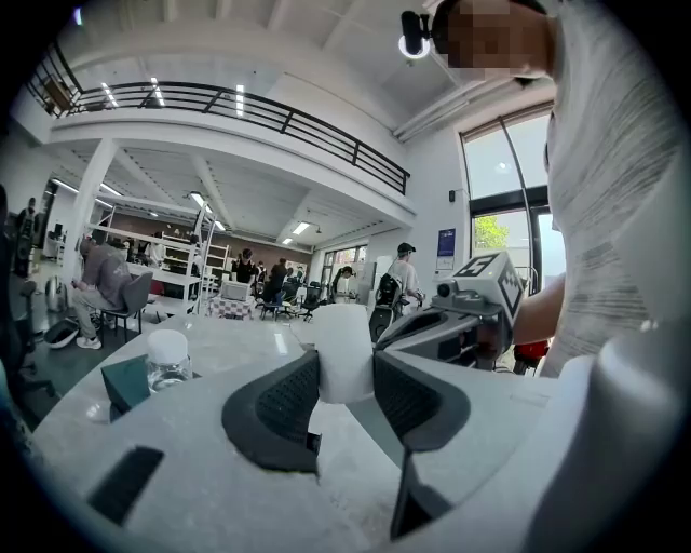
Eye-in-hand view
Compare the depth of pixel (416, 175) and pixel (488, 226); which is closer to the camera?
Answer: pixel (488, 226)
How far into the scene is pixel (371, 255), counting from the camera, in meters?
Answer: roughly 4.01 m
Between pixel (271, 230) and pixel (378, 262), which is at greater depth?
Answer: pixel (271, 230)
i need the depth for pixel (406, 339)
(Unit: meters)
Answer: roughly 0.14 m
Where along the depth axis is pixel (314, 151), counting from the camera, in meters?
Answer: roughly 2.06 m
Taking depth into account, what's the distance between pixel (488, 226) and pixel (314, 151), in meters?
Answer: roughly 3.04 m
